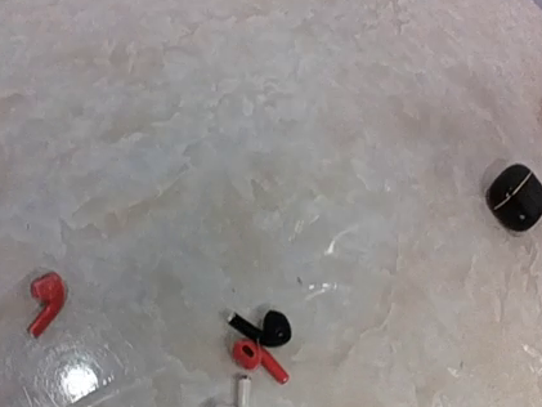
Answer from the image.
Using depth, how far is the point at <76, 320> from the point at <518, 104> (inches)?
Estimated: 16 inches.
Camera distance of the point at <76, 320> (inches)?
About 8 inches.
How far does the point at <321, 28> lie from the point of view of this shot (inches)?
Maybe 14 inches.
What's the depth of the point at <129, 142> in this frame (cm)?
It's about 26 centimeters away.
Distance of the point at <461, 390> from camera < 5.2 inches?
no
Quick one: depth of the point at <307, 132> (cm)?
The point at <307, 132> sits about 29 centimeters away.
